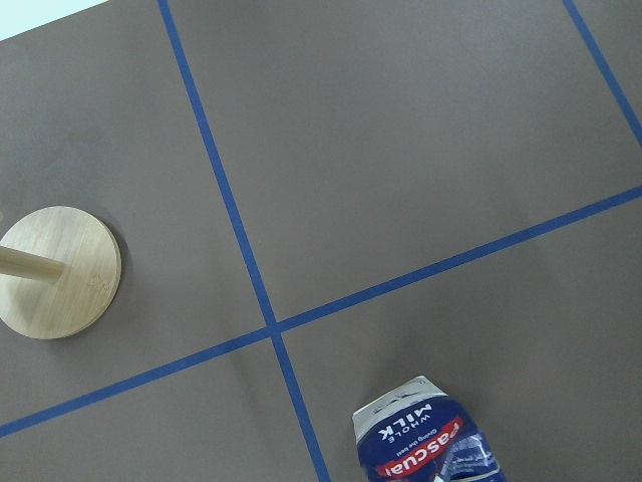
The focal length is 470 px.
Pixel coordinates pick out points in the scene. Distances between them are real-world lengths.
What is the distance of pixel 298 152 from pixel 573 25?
311 millimetres

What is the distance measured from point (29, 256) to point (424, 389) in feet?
1.134

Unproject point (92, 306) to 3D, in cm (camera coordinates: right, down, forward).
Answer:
(-21.3, 5.9, 43.4)

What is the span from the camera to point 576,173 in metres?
0.447

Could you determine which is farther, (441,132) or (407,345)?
(441,132)

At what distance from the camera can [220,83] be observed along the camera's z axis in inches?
19.04

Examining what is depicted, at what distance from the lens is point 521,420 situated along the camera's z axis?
1.341 ft

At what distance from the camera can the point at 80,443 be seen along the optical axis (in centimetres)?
42.4

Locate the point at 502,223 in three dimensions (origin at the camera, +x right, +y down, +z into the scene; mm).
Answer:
(171, -19, 442)

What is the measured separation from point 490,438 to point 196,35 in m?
0.489

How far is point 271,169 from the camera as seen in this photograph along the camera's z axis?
0.463 m

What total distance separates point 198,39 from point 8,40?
0.212 meters

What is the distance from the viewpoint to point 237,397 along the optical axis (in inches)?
16.72

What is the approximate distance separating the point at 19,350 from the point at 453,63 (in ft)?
1.674

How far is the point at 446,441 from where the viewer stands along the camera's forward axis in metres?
0.253

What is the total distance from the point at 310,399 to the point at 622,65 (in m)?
0.447

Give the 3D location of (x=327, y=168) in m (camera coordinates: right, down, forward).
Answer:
(0.006, -0.075, 0.461)

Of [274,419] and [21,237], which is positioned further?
[21,237]

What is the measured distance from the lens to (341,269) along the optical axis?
0.442 metres

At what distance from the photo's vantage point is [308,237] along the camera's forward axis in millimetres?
449
